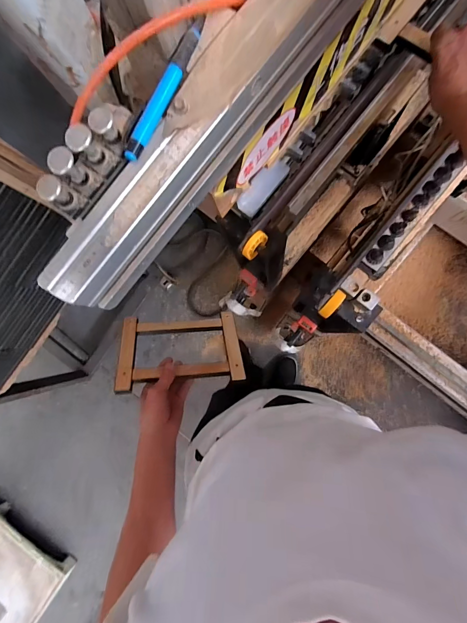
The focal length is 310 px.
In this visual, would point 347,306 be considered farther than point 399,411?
No

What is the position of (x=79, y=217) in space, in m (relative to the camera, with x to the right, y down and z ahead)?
(-0.126, -0.077, 0.253)

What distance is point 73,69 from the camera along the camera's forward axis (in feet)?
2.31

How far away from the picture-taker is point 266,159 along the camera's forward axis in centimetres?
38.9

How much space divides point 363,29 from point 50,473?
7.436ft

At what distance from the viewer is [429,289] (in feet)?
4.78

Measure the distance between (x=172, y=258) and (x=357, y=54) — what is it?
50.06 inches

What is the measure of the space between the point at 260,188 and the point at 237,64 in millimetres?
262

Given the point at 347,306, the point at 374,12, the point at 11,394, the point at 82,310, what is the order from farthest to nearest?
the point at 82,310, the point at 11,394, the point at 347,306, the point at 374,12

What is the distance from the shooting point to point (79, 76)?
72.6cm

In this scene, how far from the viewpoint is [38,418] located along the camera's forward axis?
5.933 feet

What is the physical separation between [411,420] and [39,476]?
80.37 inches

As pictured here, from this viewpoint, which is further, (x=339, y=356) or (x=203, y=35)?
(x=339, y=356)

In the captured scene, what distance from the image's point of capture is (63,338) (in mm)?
1669

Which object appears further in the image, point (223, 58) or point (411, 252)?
point (411, 252)

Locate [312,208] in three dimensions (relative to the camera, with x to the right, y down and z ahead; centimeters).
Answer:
(24.2, -31.6, 95.2)

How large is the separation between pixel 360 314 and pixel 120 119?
460mm

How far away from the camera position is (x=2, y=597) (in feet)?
5.49

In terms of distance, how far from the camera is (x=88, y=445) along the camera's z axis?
5.907 ft

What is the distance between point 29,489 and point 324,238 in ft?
7.06

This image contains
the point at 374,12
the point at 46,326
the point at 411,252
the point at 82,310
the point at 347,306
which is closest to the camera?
the point at 374,12

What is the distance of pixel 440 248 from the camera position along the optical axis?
1444mm

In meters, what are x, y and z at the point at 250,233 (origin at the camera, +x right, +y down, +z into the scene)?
(0.028, -0.125, 0.495)
